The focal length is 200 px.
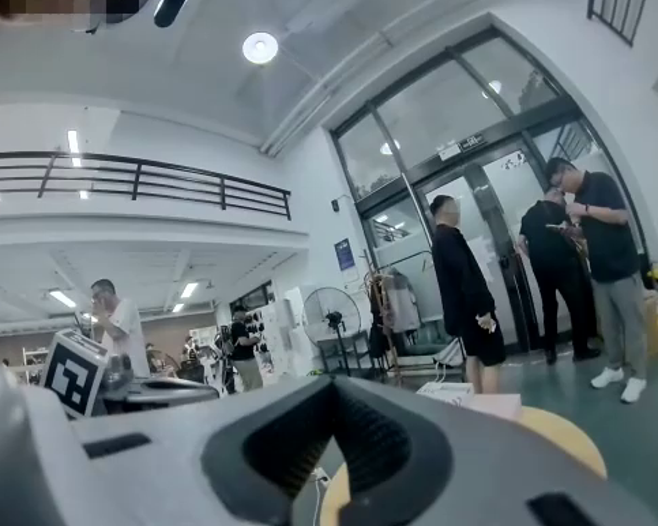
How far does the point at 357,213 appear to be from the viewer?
316.6cm

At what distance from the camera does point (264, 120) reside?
3.31m

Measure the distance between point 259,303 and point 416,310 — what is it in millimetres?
4009

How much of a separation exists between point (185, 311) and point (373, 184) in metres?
5.41

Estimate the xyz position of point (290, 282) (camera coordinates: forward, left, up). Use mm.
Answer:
(3835, 724, -369)

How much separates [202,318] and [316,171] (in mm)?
4680

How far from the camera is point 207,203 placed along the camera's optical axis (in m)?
2.66

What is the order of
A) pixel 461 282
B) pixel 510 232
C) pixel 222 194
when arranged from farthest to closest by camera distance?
1. pixel 222 194
2. pixel 510 232
3. pixel 461 282

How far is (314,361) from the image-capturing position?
111.54 inches

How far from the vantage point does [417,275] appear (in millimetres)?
2534

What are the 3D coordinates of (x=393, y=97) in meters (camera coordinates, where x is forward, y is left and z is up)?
(2.858, -1.031, 2.782)

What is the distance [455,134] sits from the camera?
89.39 inches

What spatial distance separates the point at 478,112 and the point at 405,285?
255.6cm

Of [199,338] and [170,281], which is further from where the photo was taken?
[199,338]

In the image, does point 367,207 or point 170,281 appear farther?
point 170,281

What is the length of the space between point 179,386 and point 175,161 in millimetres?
3364

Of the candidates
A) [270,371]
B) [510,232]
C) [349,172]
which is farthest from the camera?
[270,371]

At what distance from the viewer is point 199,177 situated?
2638 millimetres

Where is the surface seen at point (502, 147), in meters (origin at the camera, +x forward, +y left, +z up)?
(1.861, -2.056, 1.435)

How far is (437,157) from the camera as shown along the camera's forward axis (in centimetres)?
234.8

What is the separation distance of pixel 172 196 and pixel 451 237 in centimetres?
304.8

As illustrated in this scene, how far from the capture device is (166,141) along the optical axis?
92.63 inches

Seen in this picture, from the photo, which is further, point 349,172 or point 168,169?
point 349,172
